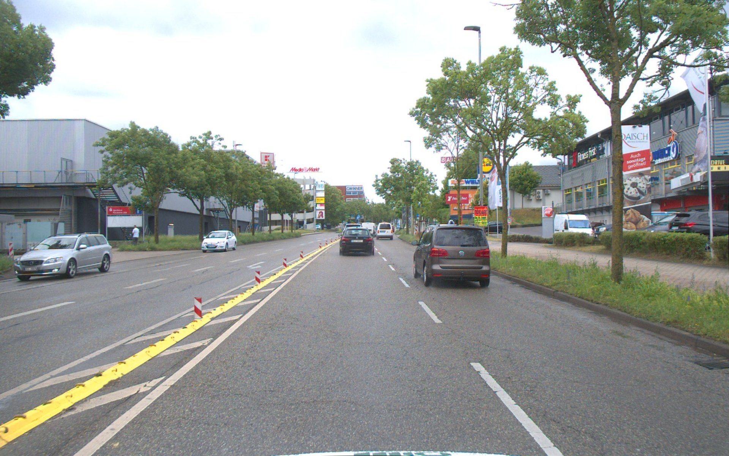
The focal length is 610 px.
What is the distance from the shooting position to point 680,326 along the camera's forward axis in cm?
918

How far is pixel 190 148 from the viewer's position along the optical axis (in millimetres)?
53074

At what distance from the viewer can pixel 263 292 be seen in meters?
15.7

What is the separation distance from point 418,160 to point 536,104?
4084 centimetres

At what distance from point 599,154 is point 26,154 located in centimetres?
6119

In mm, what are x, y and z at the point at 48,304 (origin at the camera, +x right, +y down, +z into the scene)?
(-7198, 1713, 13721)

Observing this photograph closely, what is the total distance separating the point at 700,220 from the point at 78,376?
2350cm

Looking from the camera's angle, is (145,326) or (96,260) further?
(96,260)

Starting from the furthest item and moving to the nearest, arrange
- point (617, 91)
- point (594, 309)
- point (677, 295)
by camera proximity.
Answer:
1. point (617, 91)
2. point (594, 309)
3. point (677, 295)

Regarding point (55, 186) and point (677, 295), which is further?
point (55, 186)

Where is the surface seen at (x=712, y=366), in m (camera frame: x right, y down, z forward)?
(4.06, 1.61, 7.29)

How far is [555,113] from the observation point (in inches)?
929

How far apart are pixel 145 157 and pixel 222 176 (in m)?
8.81

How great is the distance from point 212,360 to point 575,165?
7839cm

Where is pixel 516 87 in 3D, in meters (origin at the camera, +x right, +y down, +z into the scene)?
(4.97, -4.44, 20.90)

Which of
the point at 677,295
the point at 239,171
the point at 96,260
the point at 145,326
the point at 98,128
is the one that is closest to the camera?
the point at 145,326

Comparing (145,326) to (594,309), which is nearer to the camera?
(145,326)

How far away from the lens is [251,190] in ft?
201

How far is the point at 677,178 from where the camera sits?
4799cm

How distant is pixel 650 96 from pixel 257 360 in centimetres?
936

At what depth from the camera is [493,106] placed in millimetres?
22061

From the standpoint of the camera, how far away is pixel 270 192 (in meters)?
71.6

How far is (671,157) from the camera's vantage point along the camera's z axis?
53.3 m
